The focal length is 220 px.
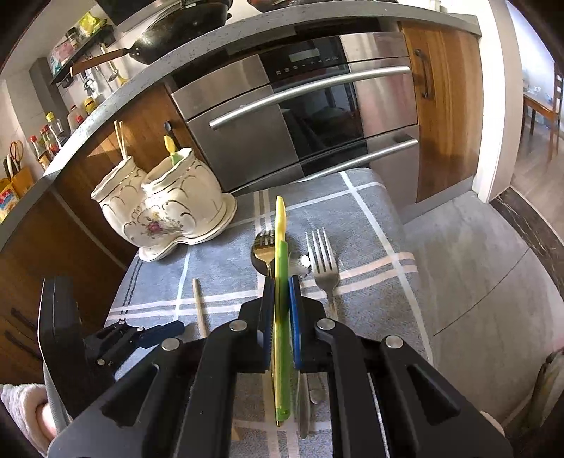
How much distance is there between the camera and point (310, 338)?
2.89 inches

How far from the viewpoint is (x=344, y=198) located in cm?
25.9

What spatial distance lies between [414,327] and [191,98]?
20.20 inches

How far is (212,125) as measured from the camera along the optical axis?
1.242ft

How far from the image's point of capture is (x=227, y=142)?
45.2 cm

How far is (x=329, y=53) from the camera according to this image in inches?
13.72

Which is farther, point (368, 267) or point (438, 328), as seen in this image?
point (438, 328)

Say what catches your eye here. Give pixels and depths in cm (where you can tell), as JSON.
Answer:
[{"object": "steel oven", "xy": [317, 116], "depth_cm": 45.2}, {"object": "wok", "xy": [176, 35]}, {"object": "cream floral two-pot holder", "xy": [165, 208], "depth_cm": 22.7}, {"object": "silver fork", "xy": [322, 260], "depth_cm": 20.9}, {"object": "yellow-green utensil", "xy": [281, 253], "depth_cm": 13.3}, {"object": "wooden chopstick", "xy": [199, 307], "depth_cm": 22.1}]

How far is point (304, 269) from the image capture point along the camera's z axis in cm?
20.9

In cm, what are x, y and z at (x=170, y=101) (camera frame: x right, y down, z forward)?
(-23.1, -27.4, 35.7)

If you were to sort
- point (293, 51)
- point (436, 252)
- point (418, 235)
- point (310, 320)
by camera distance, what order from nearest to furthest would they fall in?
point (310, 320), point (293, 51), point (436, 252), point (418, 235)

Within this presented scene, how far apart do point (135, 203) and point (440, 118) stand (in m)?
0.808

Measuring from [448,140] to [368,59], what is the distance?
1.408 ft

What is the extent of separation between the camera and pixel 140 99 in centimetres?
33.0

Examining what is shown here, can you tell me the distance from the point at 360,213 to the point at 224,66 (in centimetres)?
39.4

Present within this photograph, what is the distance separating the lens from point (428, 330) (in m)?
0.127

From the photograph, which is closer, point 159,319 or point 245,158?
point 159,319

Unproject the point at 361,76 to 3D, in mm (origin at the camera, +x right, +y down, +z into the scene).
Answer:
(176, -333, 355)
